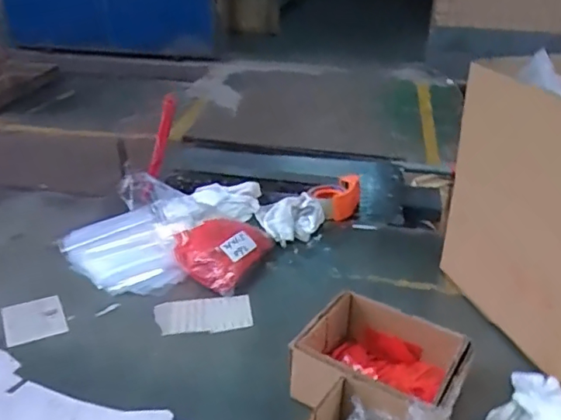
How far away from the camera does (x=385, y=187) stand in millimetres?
1321

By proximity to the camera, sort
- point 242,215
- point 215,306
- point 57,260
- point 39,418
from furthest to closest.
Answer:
point 242,215 > point 57,260 > point 215,306 > point 39,418

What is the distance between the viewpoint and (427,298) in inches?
37.37

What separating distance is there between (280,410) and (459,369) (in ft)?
0.785

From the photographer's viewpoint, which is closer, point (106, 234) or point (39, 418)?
point (39, 418)

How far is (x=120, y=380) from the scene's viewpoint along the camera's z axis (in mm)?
765

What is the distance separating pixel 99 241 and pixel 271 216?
0.331 m

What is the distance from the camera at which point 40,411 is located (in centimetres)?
71.9

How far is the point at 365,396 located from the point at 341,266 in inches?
14.53

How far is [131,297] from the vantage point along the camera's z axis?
0.927 meters

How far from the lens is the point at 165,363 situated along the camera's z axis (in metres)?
0.793

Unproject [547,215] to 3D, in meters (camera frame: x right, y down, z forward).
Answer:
(0.390, 0.007, 0.764)

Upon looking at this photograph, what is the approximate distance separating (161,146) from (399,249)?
583mm

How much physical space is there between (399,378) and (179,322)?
1.172 ft

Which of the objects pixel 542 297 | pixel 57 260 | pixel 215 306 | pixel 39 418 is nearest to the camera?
pixel 39 418

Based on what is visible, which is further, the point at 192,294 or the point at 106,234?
the point at 106,234

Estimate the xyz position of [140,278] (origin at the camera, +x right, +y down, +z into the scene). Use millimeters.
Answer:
(-245, 121, 961)

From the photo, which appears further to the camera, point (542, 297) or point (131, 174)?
point (131, 174)

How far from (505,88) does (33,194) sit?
1.009m

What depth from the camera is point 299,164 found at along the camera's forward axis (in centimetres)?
143.3

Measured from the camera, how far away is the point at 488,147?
82.7 centimetres

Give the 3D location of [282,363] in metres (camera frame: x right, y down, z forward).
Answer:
(0.004, 0.222, 0.779)

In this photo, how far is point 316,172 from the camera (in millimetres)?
1430
